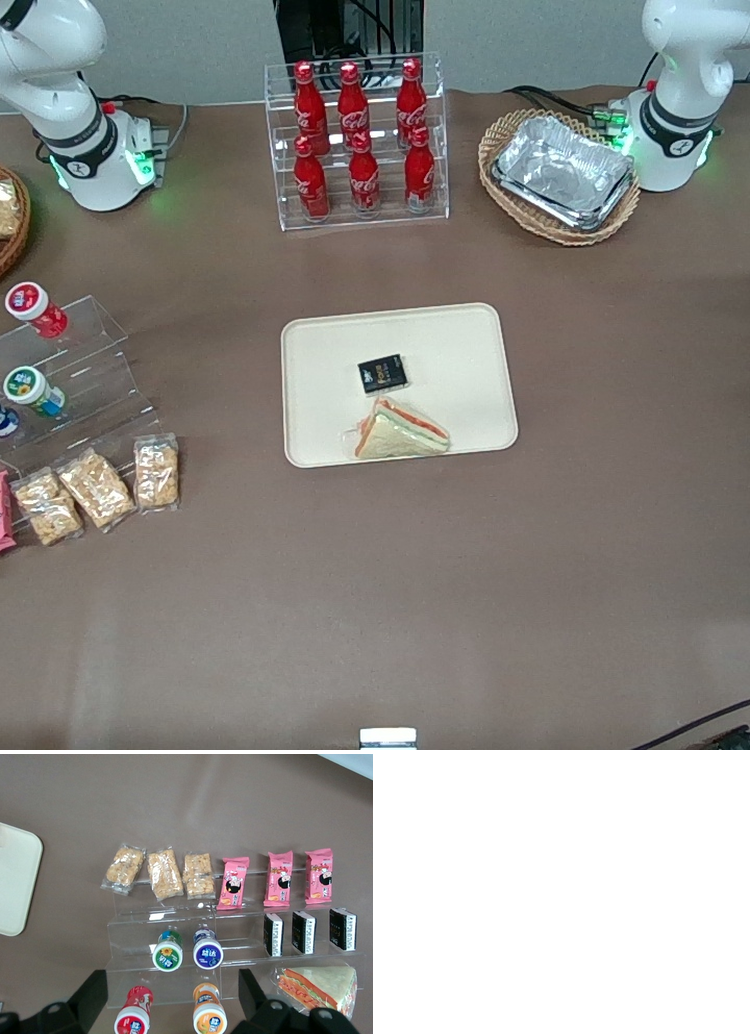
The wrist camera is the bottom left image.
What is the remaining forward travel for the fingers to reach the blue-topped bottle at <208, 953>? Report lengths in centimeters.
24.7 centimeters
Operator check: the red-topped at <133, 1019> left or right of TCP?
left
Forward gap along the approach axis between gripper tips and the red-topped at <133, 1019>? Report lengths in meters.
0.183 meters
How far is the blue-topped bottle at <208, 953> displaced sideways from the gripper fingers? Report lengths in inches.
right 1.7 inches
